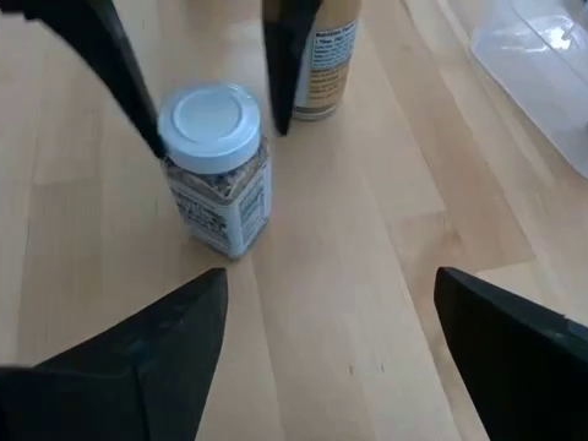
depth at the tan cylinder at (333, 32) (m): 0.24
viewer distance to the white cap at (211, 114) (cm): 18
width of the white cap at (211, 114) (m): 0.04
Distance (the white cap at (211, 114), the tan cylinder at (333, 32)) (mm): 110
